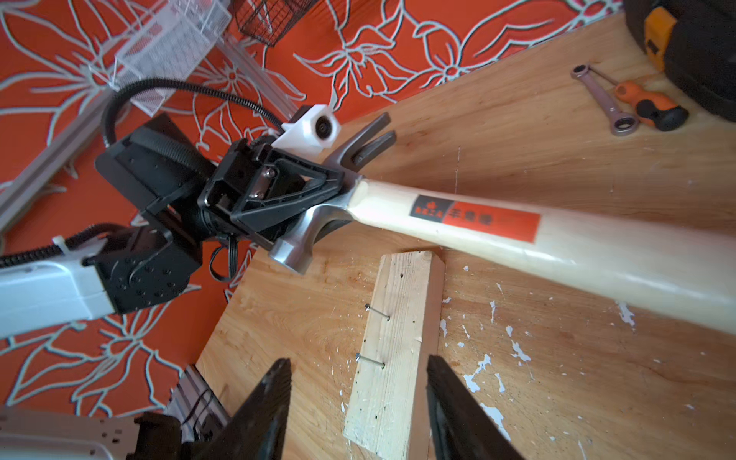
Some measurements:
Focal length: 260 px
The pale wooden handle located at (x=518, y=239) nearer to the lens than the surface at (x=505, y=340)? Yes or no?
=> yes
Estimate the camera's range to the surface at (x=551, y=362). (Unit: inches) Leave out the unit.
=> 9.2
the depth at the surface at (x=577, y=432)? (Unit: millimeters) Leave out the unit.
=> 204
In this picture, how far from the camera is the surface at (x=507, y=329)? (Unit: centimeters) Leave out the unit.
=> 26.8
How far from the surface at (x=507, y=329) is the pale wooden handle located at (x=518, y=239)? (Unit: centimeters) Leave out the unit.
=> 19.0
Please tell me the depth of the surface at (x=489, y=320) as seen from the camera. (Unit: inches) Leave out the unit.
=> 11.1
